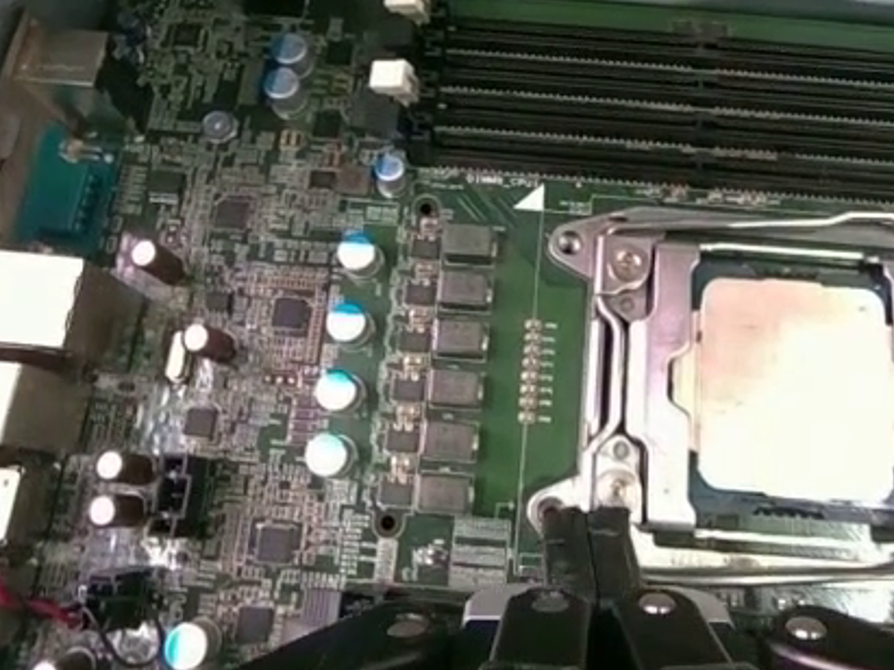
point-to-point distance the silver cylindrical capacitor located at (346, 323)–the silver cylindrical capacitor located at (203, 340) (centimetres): 2.8
